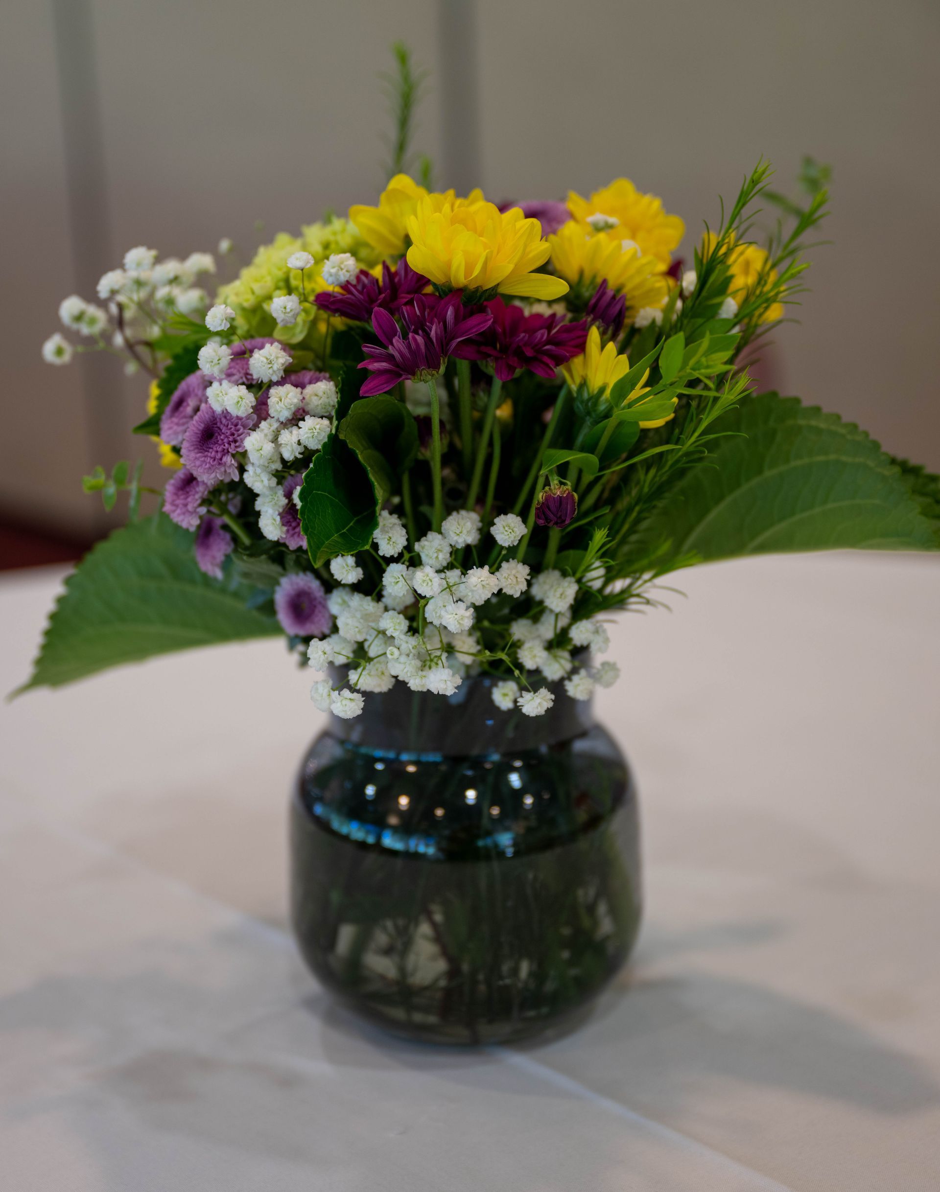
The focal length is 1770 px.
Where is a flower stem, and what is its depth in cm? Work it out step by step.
Pixel: (435, 452)
Edge pixels: (432, 377), (438, 529)
Span in pixels = sqrt((438 - 432)^2 + (529 - 377)^2) = 152 px
True span: about 4.8 cm
Distance = focal length * true span / span in pixels = 1770 * 4.8 / 152 = 55.9 cm
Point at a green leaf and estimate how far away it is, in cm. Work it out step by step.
Pixel: (140, 605)
Edge pixels: (44, 635), (235, 583)
Span in pixels = sqrt((235 - 44)^2 + (635 - 583)^2) = 198 px
True span: about 8.2 cm
Distance = focal length * true span / span in pixels = 1770 * 8.2 / 198 = 73.3 cm
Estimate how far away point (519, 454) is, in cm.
63.4
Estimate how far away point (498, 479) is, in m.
0.640
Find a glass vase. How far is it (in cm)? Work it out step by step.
Pixel: (466, 863)
Edge pixels: (313, 745), (610, 974)
Span in pixels = sqrt((610 - 313)^2 + (974 - 745)^2) = 375 px
True span: about 13.9 cm
Distance = focal length * true span / span in pixels = 1770 * 13.9 / 375 = 65.6 cm
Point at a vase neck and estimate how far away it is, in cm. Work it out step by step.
Pixel: (460, 722)
Edge pixels: (329, 727), (592, 720)
Span in pixels = sqrt((592 - 329)^2 + (727 - 720)^2) = 263 px
True span: about 9.7 cm
Distance = focal length * true span / span in pixels = 1770 * 9.7 / 263 = 65.3 cm
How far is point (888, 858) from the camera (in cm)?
81.4
